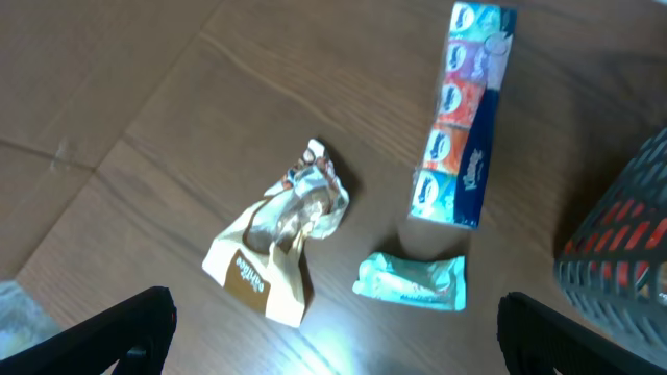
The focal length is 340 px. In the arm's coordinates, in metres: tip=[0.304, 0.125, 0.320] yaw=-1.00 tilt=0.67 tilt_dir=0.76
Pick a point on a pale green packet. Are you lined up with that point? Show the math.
Pale green packet: pixel (420, 284)
Spot straight below the gripper: (371, 271)
Gap right in the image ≈ 0.052 m
Gap up in the image ≈ -0.013 m
Image right, in the arm's axes = (cos(yaw), sin(yaw)) = (cos(-1.00), sin(-1.00)) = (0.540, -0.841)
Image up, in the arm's axes = (-sin(yaw), cos(yaw)) = (0.841, 0.540)
Move = gap right × image right + gap up × image up = 0.052 × (0.540, -0.841) + (-0.013) × (0.841, 0.540) = (0.017, -0.051) m
New position = tip + move = (0.304, 0.125) + (0.017, -0.051) = (0.321, 0.074) m
Distance to move = √(0.017² + (-0.051)²) = 0.054 m
Lined up (within 0.02 m)? 0.054 ≥ 0.02, so no
